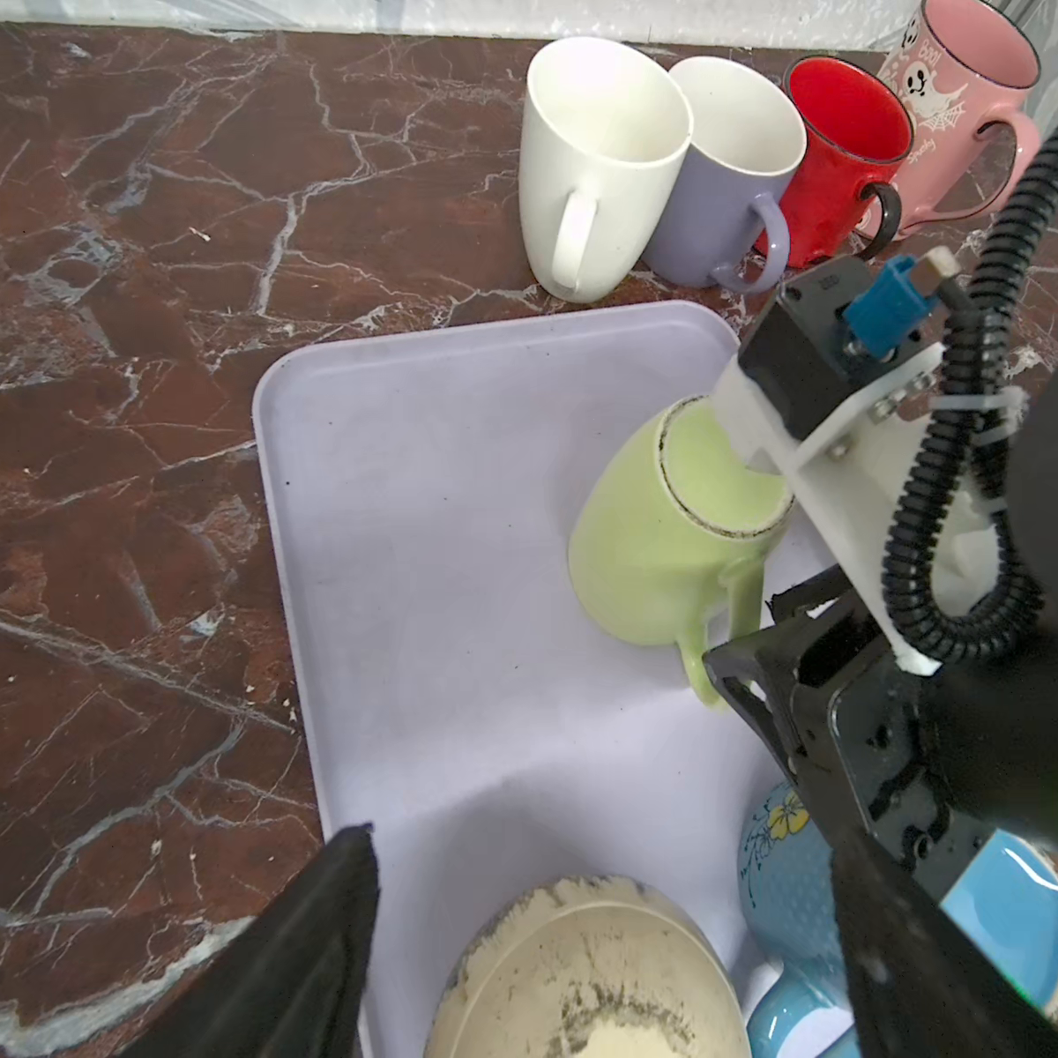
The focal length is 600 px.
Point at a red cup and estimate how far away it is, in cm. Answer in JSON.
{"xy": [858, 122], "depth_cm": 39.0}
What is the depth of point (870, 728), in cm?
14.2
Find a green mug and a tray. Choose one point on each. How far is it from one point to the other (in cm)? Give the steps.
Green mug: pixel (681, 519), depth: about 20.7 cm
Tray: pixel (523, 747), depth: about 26.2 cm
Offset in the image plane: about 11.3 cm
Depth offset = 26.2 - 20.7 = 5.5 cm
Straight-line distance = sqrt(offset in the image plane^2 + depth offset^2) = sqrt(11.3^2 + 5.5^2) = 12.6 cm
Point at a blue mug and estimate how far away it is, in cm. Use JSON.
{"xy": [1011, 909], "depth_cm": 18.3}
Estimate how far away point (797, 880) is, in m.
0.227
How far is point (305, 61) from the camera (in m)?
0.383
